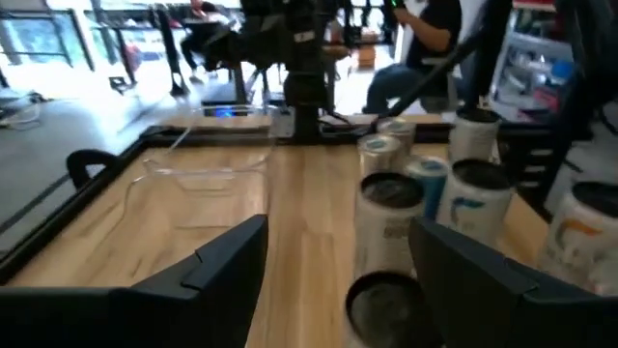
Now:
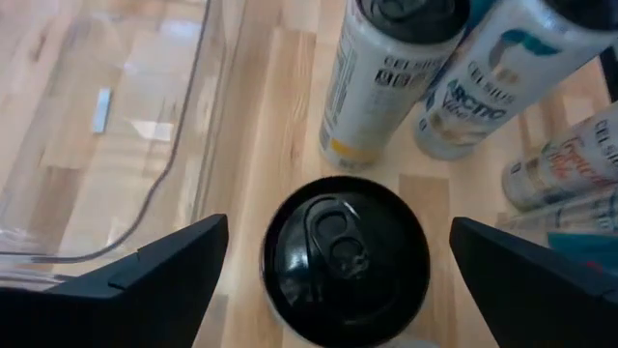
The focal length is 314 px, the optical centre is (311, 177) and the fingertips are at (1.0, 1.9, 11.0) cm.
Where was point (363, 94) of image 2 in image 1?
[378, 245]
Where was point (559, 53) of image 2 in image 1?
[485, 205]
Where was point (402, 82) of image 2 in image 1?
[399, 233]
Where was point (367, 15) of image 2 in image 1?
[371, 198]
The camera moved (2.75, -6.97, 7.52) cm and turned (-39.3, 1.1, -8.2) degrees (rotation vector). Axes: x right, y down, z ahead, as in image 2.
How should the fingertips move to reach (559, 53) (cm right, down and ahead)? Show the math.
Match in image 1: (485, 205)
Lens distortion: small
Corrected for the turn = (485, 205) rotated by (39.3, -1.1, 8.2) degrees = (516, -2)
Shift in y = -2 - 53 = -55 px
Pixels from centre = -2 - 177 = -179 px
Depth = (focal length * move down - pixels from centre * move ahead) / shift = (314 * (-6.97) - (-179) * 7.52) / (-55) = (-2188.58 - (-1346.08)) / (-55) = -842.5 / (-55) = 15.3 cm
Right of the camera: about 12.3 cm
Down from the camera: about -6.1 cm
Offset = (right, down, depth) - fingertips = (12.3, -6.1, 15.3) - (1.0, 1.9, 11.0) = (11.3, -8.0, 4.3) cm
Between the fingers? no
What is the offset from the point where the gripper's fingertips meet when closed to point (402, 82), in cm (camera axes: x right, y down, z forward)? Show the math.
Match in image 1: (399, 233)
Lens distortion: small
Corrected for the turn = (399, 233) rotated by (39.3, -1.1, 8.2) degrees = (409, 17)
Shift in y = 17 - 82 = -65 px
Pixels from centre = 17 - 177 = -160 px
Depth = (focal length * move down - pixels from centre * move ahead) / shift = (314 * (-6.97) - (-160) * 7.52) / (-65) = (-2188.58 - (-1203.2)) / (-65) = -985.38 / (-65) = 15.2 cm
Right of the camera = (x - centre x) * depth / focal length = (402 - 311) * 15.2 / 314 = 4.4 cm
Down from the camera = (y - centre y) * depth / focal length = (82 - 177) * 15.2 / 314 = -4.6 cm
Offset = (right, down, depth) - fingertips = (4.4, -4.6, 15.2) - (1.0, 1.9, 11.0) = (3.4, -6.5, 4.2) cm
Between the fingers? no
